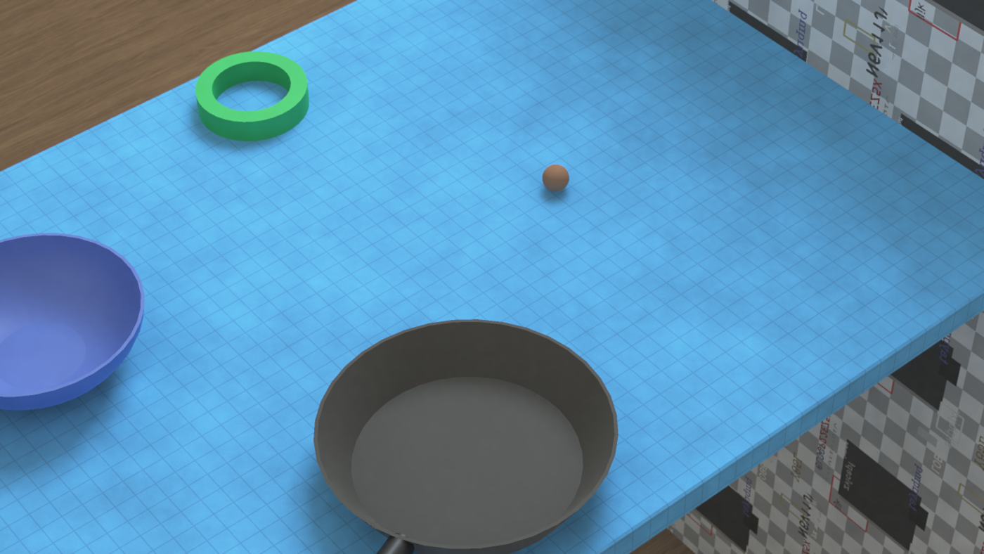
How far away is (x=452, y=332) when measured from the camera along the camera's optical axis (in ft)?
5.394

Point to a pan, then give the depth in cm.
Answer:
(465, 436), 160.6 cm

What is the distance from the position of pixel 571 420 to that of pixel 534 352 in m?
0.065

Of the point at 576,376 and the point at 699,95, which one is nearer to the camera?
the point at 576,376

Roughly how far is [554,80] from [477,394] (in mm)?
425

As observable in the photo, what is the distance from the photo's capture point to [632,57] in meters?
1.966

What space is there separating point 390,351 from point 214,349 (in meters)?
0.162

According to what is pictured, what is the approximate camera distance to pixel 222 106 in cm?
188.2

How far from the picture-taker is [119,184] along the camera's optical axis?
184.1 centimetres

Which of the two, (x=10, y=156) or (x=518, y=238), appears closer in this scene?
(x=518, y=238)

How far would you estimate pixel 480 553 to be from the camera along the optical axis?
1496 mm

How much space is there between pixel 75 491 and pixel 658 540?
120.2 centimetres

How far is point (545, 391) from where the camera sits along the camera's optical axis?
163.4 cm

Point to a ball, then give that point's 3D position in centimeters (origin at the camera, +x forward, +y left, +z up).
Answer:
(555, 178), at (180.6, -5.8, 9.0)

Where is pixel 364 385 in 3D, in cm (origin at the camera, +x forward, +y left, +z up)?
(161.9, 10.4, -8.9)

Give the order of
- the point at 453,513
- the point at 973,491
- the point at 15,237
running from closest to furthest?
the point at 453,513, the point at 15,237, the point at 973,491

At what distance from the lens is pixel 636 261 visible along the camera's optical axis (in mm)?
1756

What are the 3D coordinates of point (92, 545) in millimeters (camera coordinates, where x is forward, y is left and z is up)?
(1538, 310, -208)

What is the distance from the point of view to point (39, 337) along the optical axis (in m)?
1.695
